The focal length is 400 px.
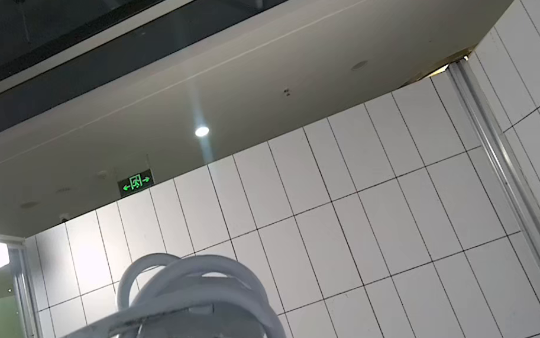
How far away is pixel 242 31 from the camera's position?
2321mm

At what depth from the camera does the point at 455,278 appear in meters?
0.808

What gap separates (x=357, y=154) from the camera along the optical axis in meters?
0.868

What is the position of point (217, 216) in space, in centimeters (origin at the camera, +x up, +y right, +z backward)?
(-9.7, -11.9, -84.8)

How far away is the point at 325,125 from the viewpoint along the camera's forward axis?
2.901 feet

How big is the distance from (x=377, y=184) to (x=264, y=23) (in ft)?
5.553

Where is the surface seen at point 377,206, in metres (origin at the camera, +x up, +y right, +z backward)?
(-0.074, 0.208, -0.842)

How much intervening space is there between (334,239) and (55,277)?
2.028ft

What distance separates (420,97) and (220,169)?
43.3 centimetres

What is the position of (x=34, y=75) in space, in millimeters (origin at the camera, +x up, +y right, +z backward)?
(433, -1170, -1838)

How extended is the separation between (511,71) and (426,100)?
0.522 ft

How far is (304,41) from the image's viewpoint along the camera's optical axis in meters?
2.607

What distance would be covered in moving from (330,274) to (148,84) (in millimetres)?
1904

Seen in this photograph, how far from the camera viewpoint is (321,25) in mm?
2546

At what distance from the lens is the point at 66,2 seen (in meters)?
2.056

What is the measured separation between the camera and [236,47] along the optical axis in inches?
94.44

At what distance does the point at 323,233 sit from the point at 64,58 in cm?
161.8

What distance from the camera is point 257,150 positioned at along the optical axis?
0.878 m
